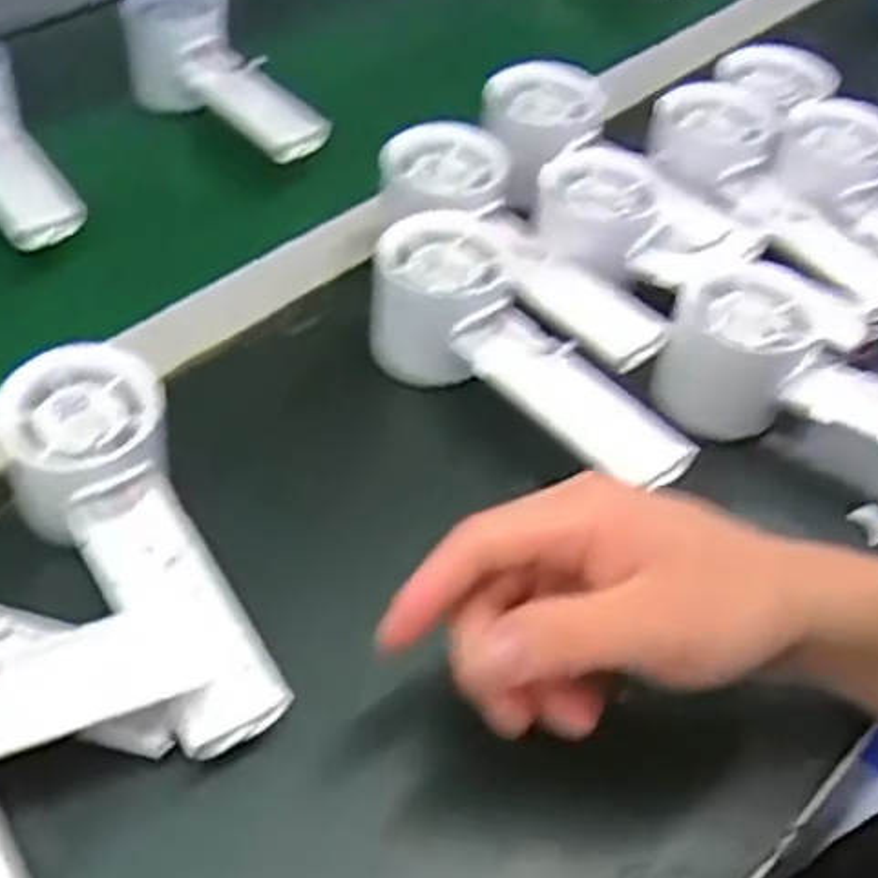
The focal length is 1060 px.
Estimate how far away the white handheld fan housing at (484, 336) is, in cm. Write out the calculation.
Edges: (393, 225), (651, 489)
True span ≈ 15.9 cm
Span in pixels = √((651 - 393)² + (489 - 225)²) = 369 px
Distance = focal length · true span / span in pixels = 1060 · 15.9 / 369 = 45.7 cm
